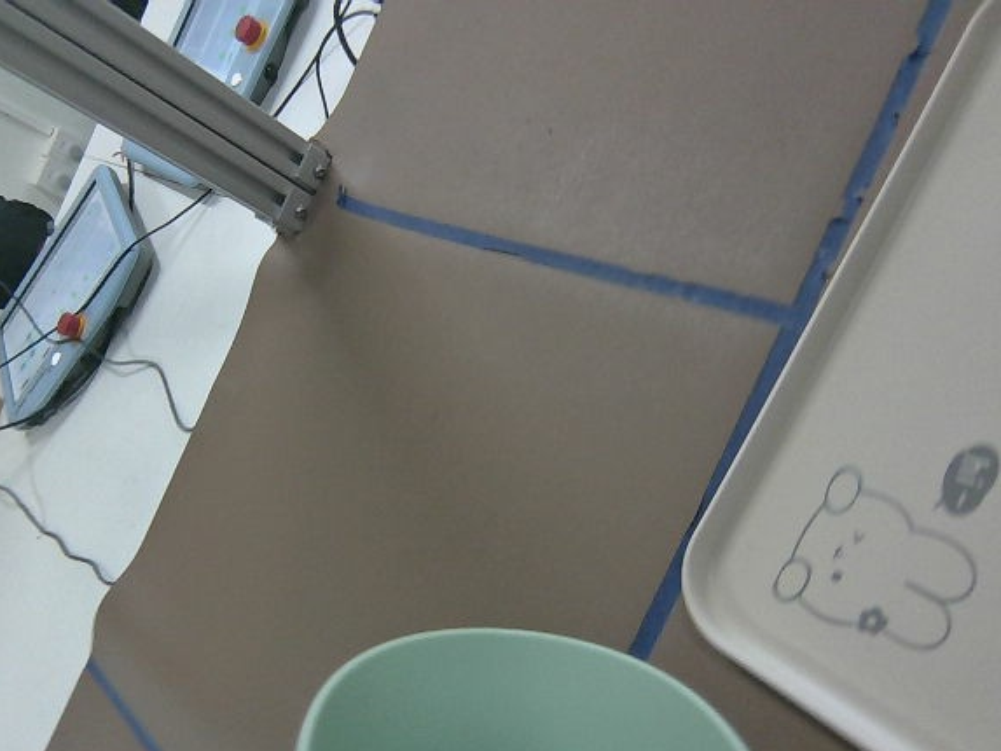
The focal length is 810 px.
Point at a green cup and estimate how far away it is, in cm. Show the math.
Position in the image: (517, 697)
Opposite edges: (301, 733), (734, 733)
Apparent size = 734 − 301 = 433 px
Physical size ≈ 8.8 cm
Distance from the camera = focal length × physical size / apparent size = 810 × 8.8 / 433 = 16.5 cm
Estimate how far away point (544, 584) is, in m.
0.383
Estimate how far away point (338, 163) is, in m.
0.639
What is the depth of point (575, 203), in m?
0.483
